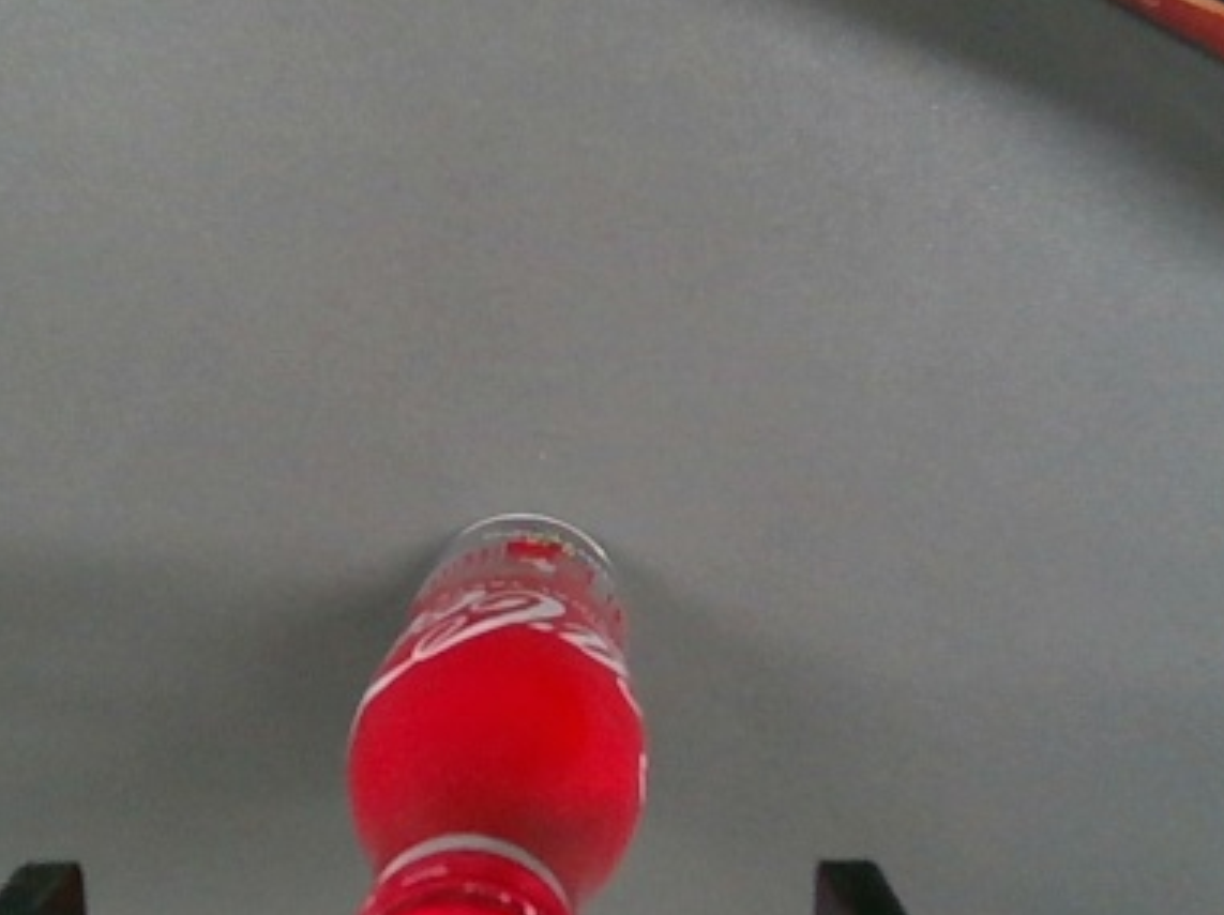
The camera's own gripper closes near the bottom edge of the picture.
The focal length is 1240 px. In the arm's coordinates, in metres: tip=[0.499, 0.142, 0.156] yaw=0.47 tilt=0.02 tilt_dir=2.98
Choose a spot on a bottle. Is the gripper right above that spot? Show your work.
Bottle: pixel (499, 778)
Where the gripper would land: (438, 885)
Error right in the picture ≈ 0.006 m
Error up in the picture ≈ 0.001 m
Picture right, in the arm's axes = (cos(yaw), sin(yaw)) = (cos(0.47), sin(0.47)) = (0.892, 0.453)
Picture up, in the arm's axes = (-sin(yaw), cos(yaw)) = (-0.453, 0.892)
Move = error right × picture right + error up × picture up = 0.006 × (0.892, 0.453) + 0.001 × (-0.453, 0.892) = (0.005, 0.004) m
New position = tip + move = (0.499, 0.142) + (0.005, 0.004) = (0.504, 0.146) m
Distance to move = √(0.005² + 0.004²) = 0.006 m
Lined up (within 0.02 m)? 0.006 < 0.02, so yes
